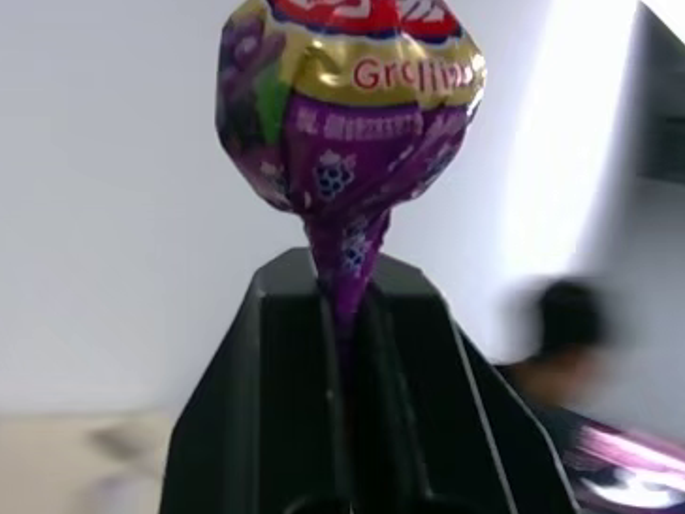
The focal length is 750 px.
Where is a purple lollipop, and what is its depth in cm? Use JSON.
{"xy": [350, 81], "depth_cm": 7.0}
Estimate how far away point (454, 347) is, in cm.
7.1
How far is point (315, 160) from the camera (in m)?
0.074
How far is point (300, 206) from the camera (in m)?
0.076
